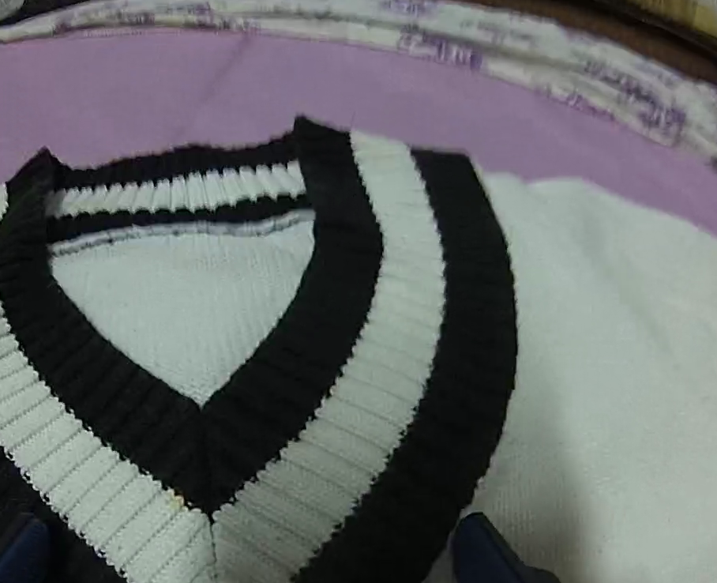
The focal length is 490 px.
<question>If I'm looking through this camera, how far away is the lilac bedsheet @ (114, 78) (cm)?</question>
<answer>The lilac bedsheet @ (114, 78) sits about 24.9cm away.</answer>
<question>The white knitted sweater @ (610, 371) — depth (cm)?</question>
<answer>The camera is 13.7cm from the white knitted sweater @ (610, 371).</answer>
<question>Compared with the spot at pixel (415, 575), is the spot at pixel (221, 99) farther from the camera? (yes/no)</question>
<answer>yes</answer>
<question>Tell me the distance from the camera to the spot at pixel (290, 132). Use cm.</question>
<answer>Depth: 20.9cm.</answer>
